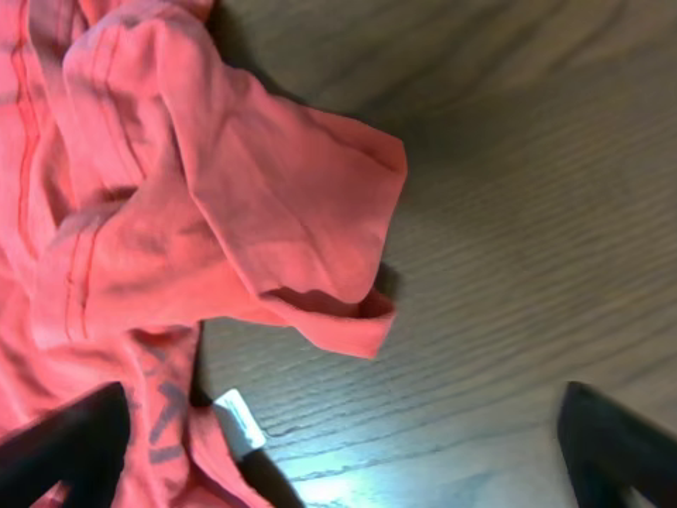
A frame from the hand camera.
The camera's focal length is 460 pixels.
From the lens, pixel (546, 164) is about 23.1 centimetres away.
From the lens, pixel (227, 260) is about 22.1 centimetres away.
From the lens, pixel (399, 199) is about 23.9 centimetres away.
